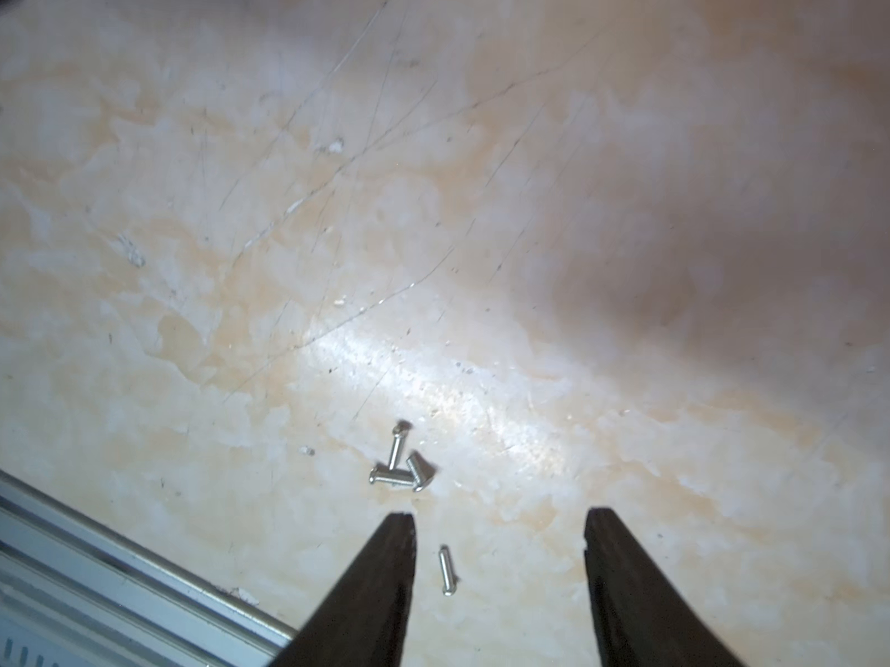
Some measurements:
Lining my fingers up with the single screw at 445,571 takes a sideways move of 2.7 cm left.
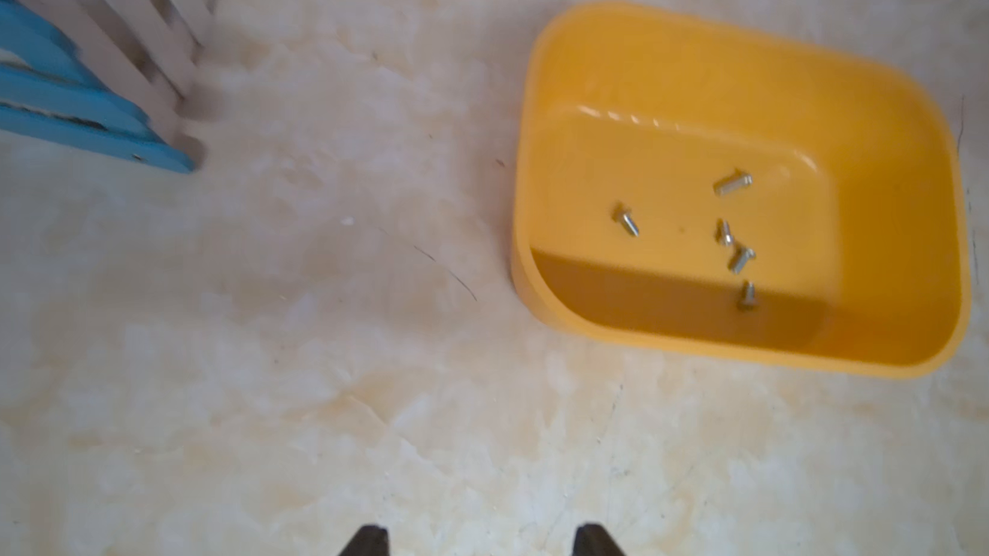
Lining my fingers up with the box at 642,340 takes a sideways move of 7.4 cm right.
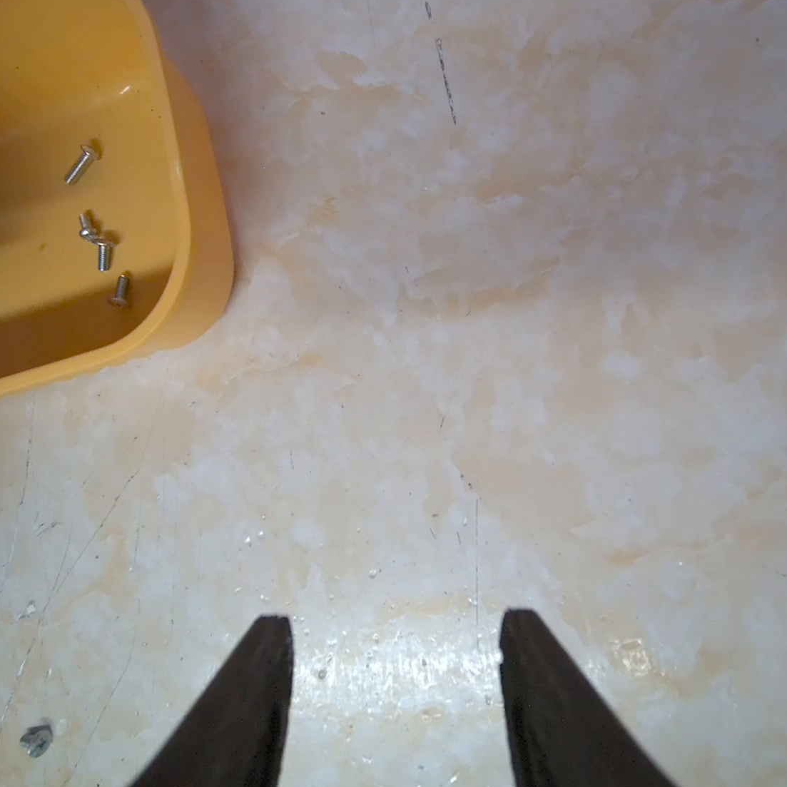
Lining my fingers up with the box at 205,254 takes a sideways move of 8.2 cm left.
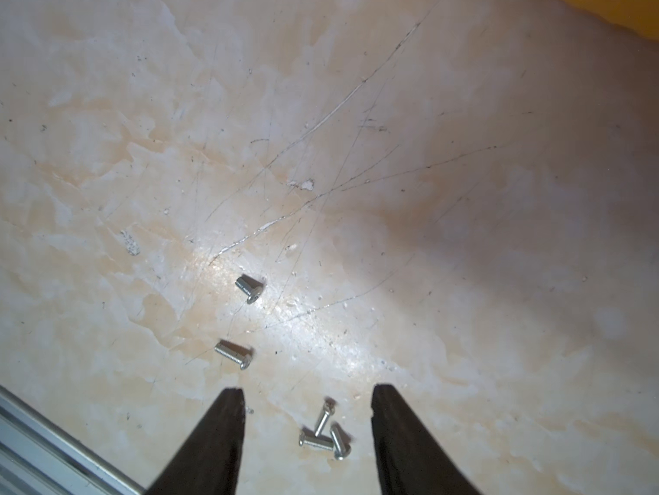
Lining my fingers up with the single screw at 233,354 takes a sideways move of 4.5 cm left.
